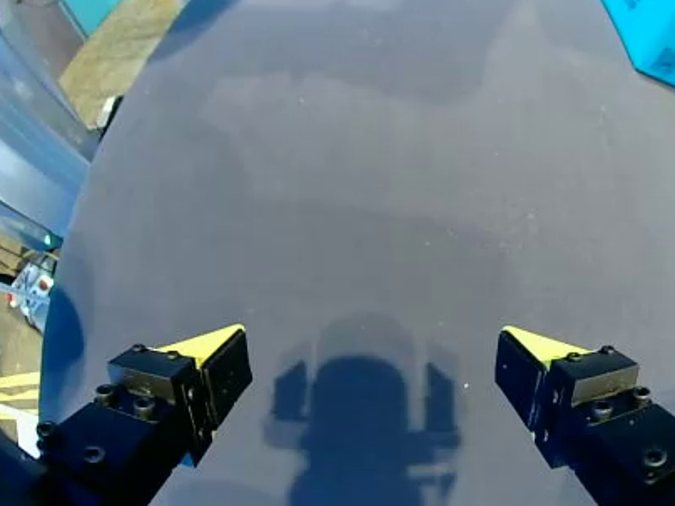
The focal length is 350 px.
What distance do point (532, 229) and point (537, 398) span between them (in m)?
0.21

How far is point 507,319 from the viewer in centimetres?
24.0

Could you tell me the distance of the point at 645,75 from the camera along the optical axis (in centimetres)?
28.6

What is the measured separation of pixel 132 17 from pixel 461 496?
2540 millimetres

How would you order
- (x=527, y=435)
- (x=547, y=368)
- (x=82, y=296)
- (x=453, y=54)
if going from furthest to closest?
(x=453, y=54) → (x=82, y=296) → (x=527, y=435) → (x=547, y=368)

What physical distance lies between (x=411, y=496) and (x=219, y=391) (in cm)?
20.2

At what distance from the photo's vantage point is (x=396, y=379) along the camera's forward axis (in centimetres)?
23.9

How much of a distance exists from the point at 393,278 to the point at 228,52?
308mm

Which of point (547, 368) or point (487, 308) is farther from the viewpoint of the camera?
point (487, 308)

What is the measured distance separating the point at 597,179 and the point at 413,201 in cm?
18.5

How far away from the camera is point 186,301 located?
26.8 centimetres

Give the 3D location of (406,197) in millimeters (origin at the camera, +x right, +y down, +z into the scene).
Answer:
(55, -44, 274)

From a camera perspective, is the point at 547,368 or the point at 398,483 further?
the point at 398,483

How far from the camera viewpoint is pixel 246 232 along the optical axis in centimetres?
27.9

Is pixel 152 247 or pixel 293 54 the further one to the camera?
pixel 293 54

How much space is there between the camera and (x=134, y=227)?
11.43 inches

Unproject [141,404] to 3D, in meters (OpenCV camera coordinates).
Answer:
(-0.047, 0.037, 0.069)

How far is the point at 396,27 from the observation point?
328mm

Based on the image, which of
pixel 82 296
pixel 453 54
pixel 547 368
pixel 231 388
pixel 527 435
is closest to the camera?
pixel 547 368

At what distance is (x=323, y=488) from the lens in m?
0.22

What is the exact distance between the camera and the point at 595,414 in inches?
2.27

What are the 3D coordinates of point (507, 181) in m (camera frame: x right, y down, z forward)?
(0.144, -0.059, 0.269)

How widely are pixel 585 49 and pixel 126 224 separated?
1.845 ft
